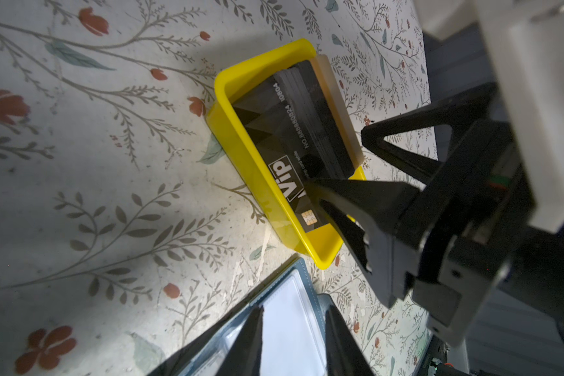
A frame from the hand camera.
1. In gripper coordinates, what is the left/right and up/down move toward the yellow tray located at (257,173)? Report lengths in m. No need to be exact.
You'd move 0.02 m to the left and 0.04 m up.
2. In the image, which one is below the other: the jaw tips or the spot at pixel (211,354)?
The spot at pixel (211,354) appears below the jaw tips in the image.
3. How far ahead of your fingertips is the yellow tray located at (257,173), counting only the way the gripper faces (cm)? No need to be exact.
It's 6 cm.
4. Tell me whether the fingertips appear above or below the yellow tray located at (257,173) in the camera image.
The fingertips appear below the yellow tray located at (257,173) in the camera image.
